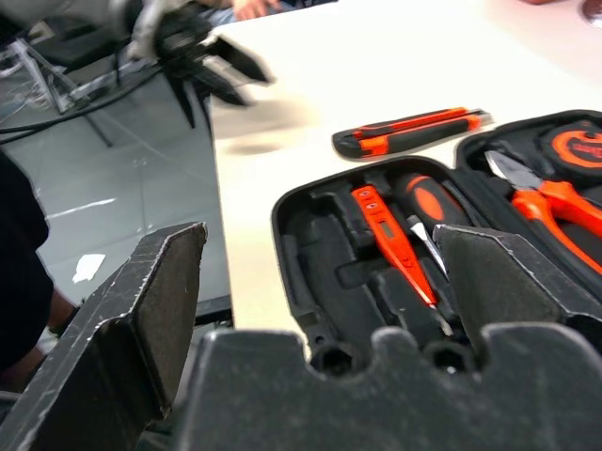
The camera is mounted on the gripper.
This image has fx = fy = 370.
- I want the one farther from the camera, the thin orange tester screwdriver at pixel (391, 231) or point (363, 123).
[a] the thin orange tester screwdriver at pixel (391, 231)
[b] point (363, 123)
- [b] point (363, 123)
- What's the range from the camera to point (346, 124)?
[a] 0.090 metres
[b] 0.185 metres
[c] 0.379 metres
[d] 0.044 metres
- [c] 0.379 metres
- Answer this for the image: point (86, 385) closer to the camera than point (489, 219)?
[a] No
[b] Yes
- [b] Yes
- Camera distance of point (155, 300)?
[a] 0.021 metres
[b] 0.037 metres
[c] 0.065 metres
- [c] 0.065 metres
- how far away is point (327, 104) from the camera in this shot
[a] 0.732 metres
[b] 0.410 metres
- [b] 0.410 metres
